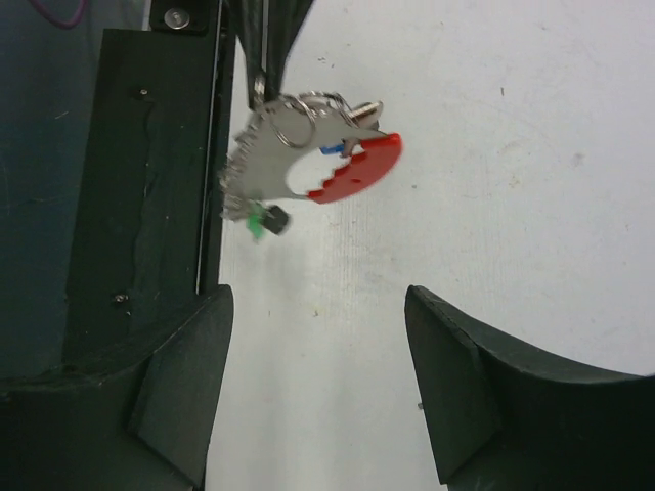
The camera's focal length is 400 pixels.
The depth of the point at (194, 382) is 10.5cm.
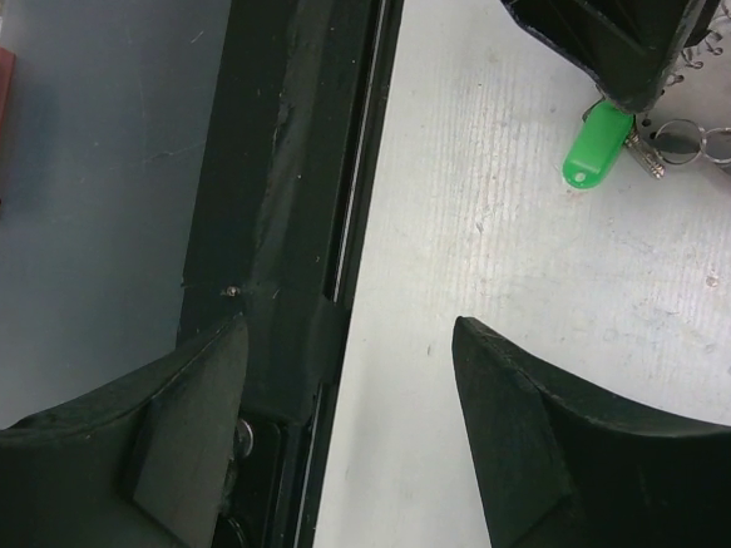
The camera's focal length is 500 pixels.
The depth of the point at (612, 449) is 6.0cm.
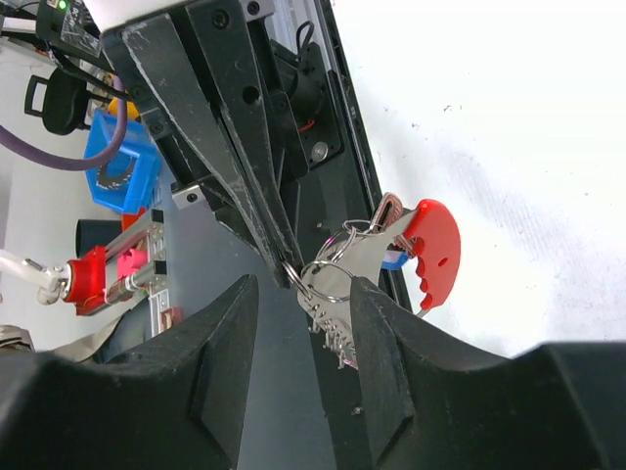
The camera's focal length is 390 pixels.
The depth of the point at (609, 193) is 32.8cm.
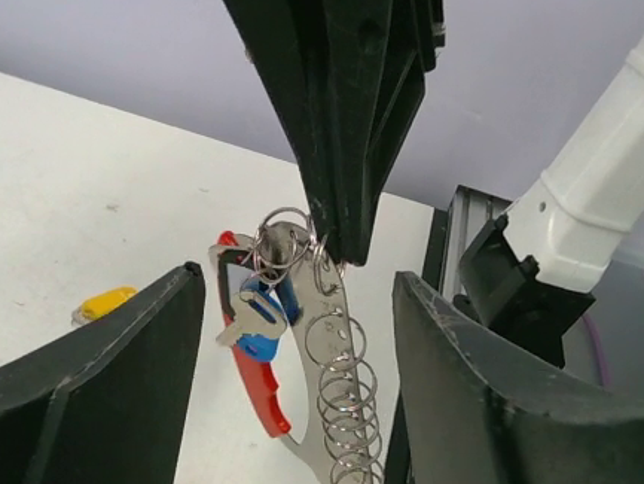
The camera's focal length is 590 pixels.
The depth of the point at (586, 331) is 58.7cm.
